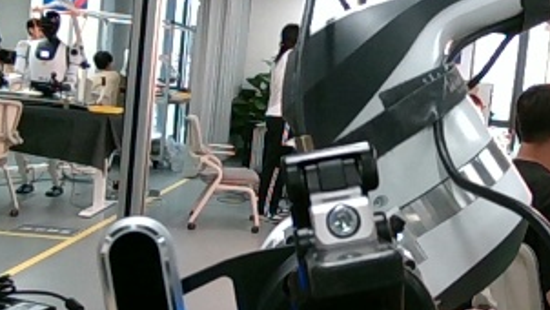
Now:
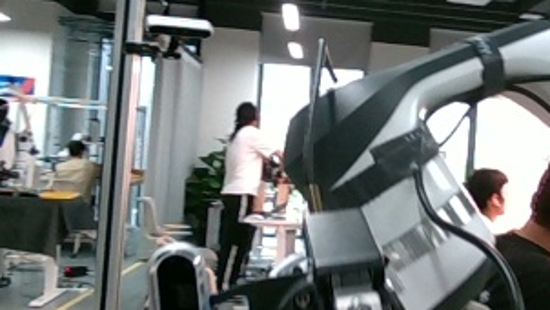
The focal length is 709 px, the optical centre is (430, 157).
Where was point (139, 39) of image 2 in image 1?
out of view
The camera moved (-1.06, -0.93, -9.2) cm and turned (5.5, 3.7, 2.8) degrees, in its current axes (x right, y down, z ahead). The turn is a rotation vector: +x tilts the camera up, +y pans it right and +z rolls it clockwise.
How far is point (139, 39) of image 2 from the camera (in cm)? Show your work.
Match in image 1: out of view, so can't triangulate
Estimated depth ≈ 132.4 cm
